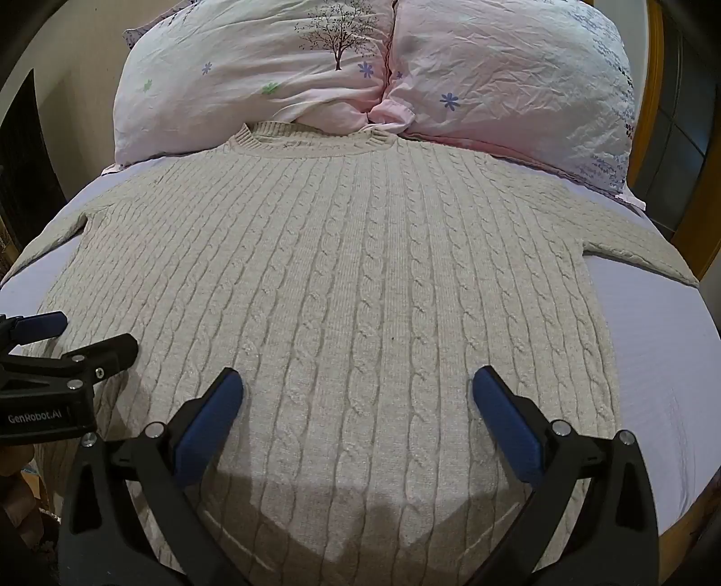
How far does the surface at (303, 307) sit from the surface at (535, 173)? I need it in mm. 361 millimetres.
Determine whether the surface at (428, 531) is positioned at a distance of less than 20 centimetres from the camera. Yes.
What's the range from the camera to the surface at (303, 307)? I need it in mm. 140 millimetres.
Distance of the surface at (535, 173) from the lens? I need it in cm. 30.0 centimetres.
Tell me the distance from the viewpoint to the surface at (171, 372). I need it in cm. 11.1 centimetres.
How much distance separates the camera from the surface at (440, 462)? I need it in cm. 9.1 centimetres.
